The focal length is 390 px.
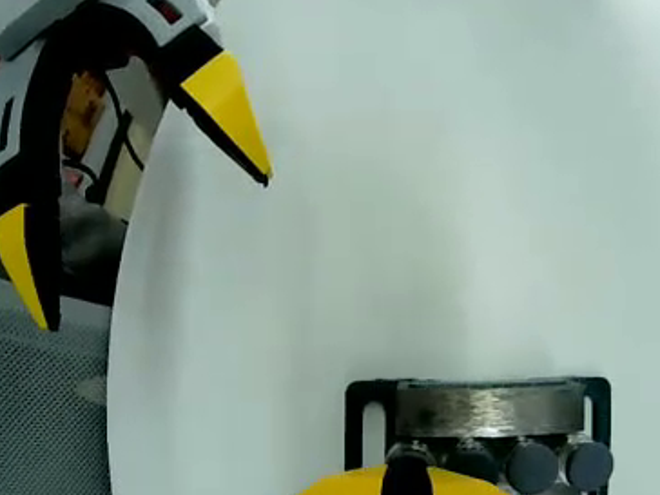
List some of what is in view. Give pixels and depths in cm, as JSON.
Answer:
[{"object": "vise", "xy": [501, 410], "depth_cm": 13.0}]

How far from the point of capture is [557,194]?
19.5cm

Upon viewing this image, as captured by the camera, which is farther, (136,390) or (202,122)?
(136,390)

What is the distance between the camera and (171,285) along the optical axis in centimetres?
24.6

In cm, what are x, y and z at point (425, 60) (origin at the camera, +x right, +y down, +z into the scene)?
(6.4, -13.9, 25.4)

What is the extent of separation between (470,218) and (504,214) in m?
0.020

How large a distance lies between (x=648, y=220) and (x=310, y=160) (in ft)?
0.715

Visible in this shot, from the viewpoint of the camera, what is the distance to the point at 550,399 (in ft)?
0.413

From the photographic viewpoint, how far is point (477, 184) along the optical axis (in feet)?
0.691

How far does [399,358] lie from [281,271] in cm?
8.5

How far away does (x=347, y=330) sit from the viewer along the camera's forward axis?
0.203m

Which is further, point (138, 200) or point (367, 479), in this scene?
point (138, 200)

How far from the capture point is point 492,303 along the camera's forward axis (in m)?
0.186

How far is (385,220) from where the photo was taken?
218 millimetres

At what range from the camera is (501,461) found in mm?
115

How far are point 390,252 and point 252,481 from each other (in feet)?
0.507

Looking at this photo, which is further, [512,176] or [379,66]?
[379,66]

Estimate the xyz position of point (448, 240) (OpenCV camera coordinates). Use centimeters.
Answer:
(6.5, -0.4, 20.4)
